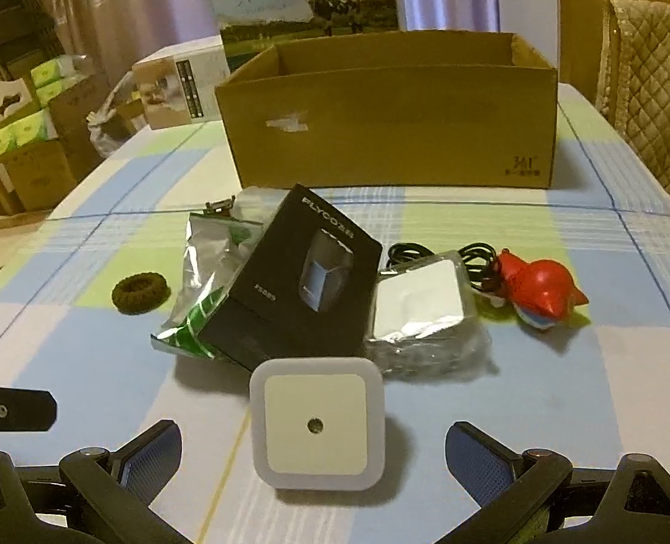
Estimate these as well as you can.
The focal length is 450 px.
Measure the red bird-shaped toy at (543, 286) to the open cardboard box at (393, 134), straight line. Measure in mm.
About 229 mm.
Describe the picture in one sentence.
An open gripper faces a table with a plaid cloth, on which sit a white square device, a black shaver box, a foil bag, a red toy, a brown ring and a large cardboard box.
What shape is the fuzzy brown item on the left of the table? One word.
Ring
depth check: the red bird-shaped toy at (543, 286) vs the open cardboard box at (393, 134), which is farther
The open cardboard box.
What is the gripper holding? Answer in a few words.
Nothing, it's empty.
